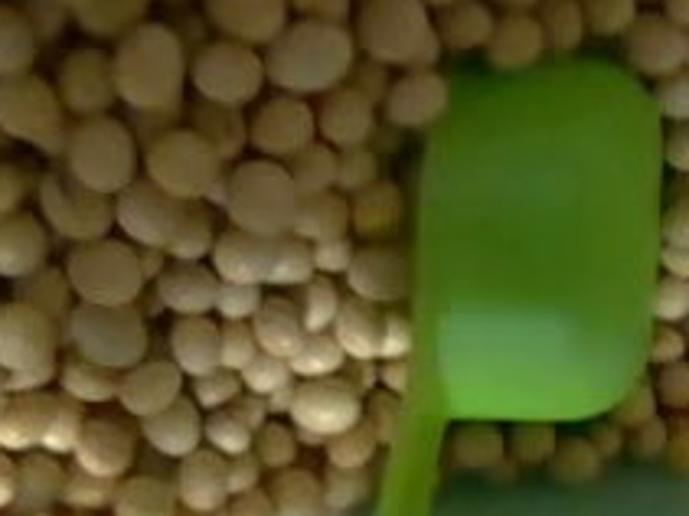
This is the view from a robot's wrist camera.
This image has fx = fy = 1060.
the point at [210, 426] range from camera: 0.107 m.
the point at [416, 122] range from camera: 0.103 m.
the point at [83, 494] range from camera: 0.101 m.
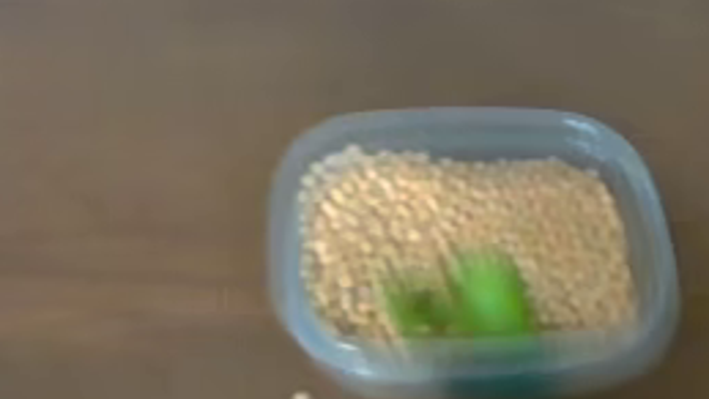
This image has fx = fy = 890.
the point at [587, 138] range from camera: 0.386 m.
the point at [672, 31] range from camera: 0.515 m.
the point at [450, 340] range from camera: 0.335 m.
